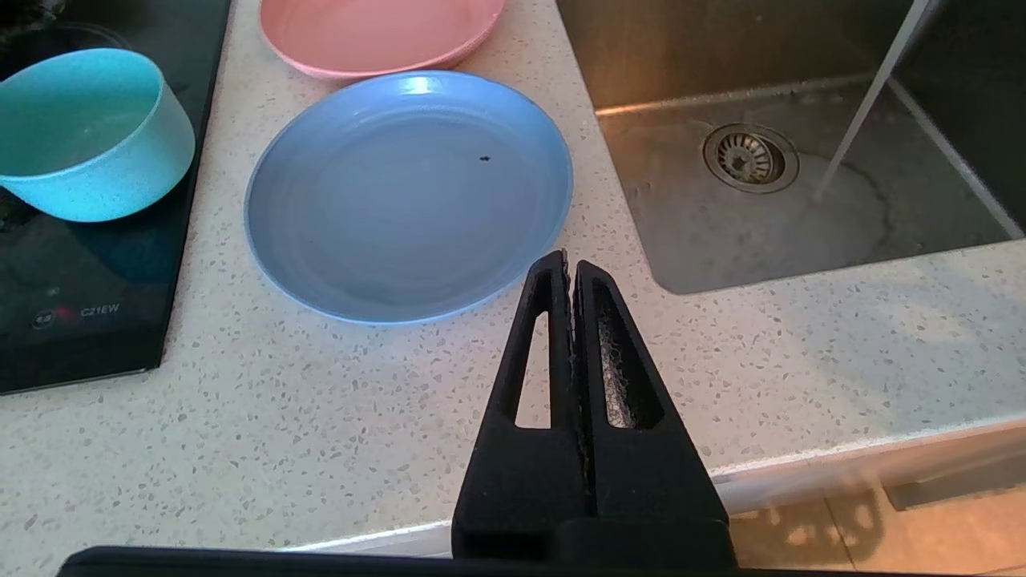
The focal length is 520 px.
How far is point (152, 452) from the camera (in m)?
0.27
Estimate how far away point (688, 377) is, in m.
0.28
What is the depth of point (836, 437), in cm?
26.5
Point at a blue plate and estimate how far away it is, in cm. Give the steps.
Position in the image: (409, 196)
Edges: (244, 214), (572, 181)
Size in the image = sqrt((572 - 244)^2 + (214 - 181)^2) = 330 px
Physical size ≈ 20.0 cm
Depth = focal length * physical size / size in the image = 520 * 20.0 / 330 = 31.5 cm
